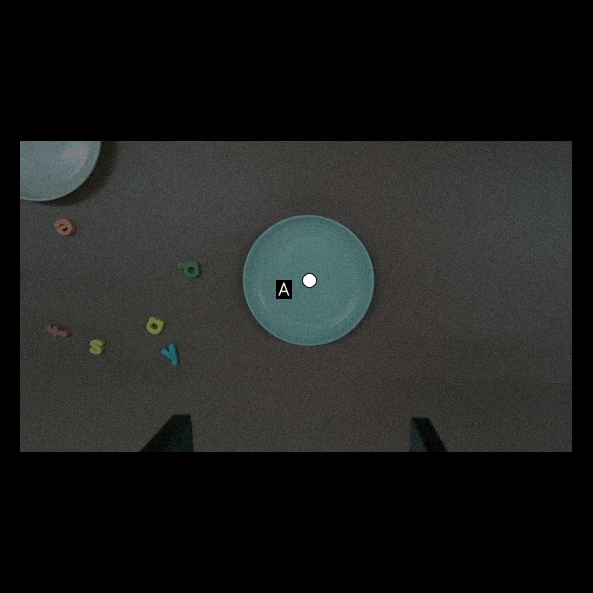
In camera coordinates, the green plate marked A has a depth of 58.5 centimetres.
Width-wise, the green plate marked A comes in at 20.1 centimetres.
